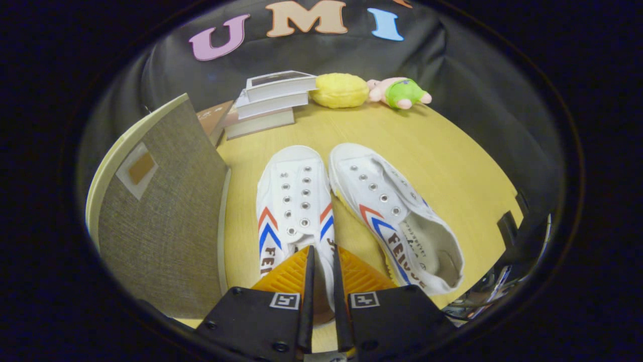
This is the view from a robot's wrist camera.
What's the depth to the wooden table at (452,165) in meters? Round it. 0.25
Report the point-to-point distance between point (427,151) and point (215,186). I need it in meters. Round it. 0.37
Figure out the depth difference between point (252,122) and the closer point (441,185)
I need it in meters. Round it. 0.09
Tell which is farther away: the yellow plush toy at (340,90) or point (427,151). yellow plush toy at (340,90)
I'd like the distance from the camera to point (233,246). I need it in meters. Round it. 0.17
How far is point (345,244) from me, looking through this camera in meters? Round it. 0.18
